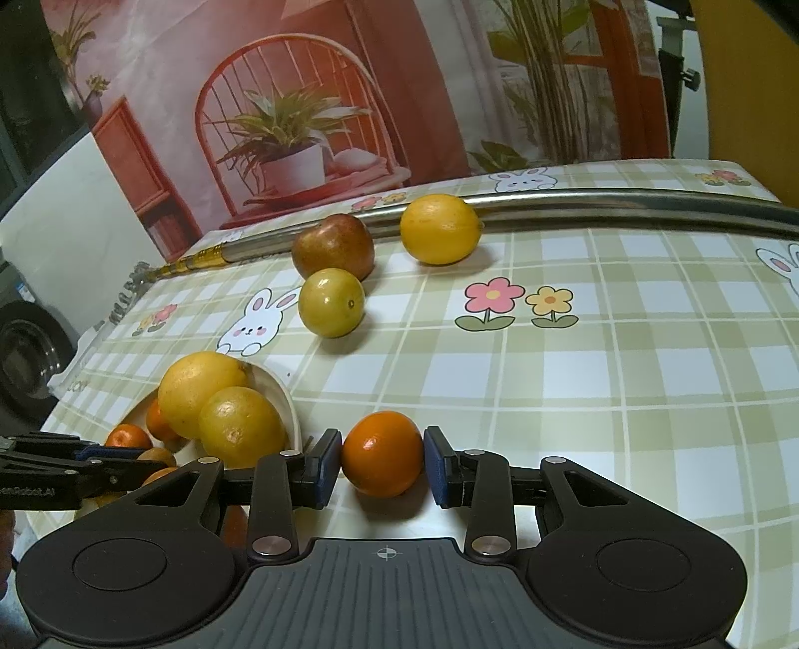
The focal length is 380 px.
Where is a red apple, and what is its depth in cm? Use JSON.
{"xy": [339, 242], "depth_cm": 27.6}
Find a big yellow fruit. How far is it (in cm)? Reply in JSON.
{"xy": [195, 377], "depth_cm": 19.9}
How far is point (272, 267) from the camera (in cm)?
40.1
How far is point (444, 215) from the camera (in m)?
0.253
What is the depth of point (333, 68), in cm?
51.0
